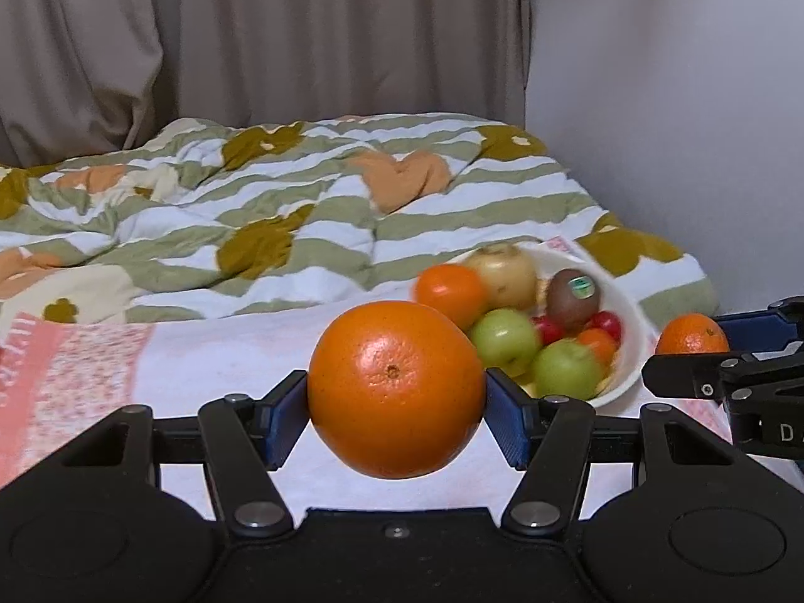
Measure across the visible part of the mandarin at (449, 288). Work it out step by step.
Actual size ≈ 5.7 cm
Edge pixels: (424, 272), (485, 311)
Apparent size = √((485 - 424)² + (311 - 272)²) = 72 px
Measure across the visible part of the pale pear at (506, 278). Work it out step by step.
Actual size ≈ 6.5 cm
Edge pixels: (485, 248), (529, 311)
Apparent size = √((529 - 485)² + (311 - 248)²) = 77 px
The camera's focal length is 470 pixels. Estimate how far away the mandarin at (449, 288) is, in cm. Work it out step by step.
Distance from the camera = focal length × actual size / apparent size = 470 × 5.7 / 72 = 37.2 cm
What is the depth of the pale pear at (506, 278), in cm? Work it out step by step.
Distance from the camera = focal length × actual size / apparent size = 470 × 6.5 / 77 = 39.7 cm
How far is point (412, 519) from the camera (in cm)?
6.2
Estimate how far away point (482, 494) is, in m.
0.290
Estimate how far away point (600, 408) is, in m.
0.338
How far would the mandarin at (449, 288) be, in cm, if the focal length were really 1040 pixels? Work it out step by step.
Distance from the camera = focal length × actual size / apparent size = 1040 × 5.7 / 72 = 82.3 cm
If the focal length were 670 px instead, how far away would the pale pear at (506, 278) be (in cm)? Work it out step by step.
Distance from the camera = focal length × actual size / apparent size = 670 × 6.5 / 77 = 56.6 cm
